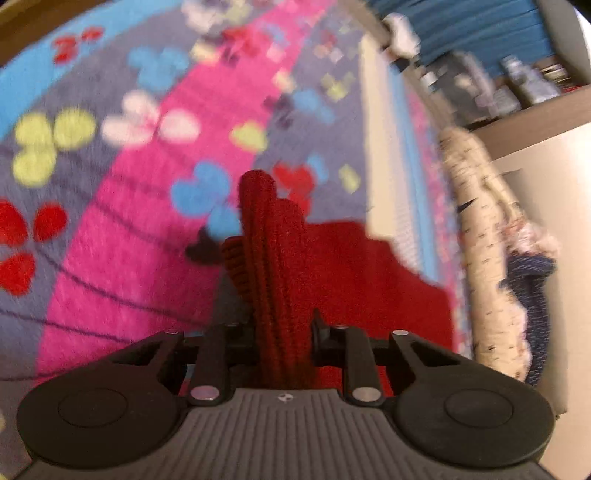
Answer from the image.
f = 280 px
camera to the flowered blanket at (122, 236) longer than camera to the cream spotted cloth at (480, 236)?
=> no
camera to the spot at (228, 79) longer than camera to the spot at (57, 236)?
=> yes
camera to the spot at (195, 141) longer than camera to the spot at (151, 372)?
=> yes
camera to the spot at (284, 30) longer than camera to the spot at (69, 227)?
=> yes
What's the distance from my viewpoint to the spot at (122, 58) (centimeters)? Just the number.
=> 17.7
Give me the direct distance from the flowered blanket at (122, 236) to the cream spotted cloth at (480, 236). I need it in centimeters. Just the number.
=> 117.8
